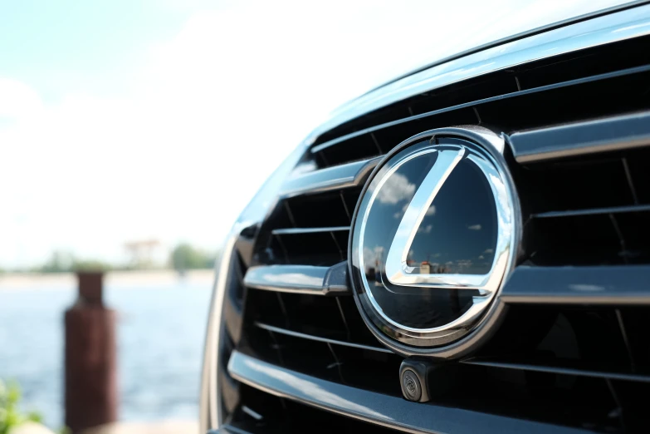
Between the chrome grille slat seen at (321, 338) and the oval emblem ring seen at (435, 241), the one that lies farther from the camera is the chrome grille slat.
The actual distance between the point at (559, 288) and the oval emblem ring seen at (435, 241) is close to 10.3 cm.
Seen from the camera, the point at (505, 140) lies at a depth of 67.7 cm.
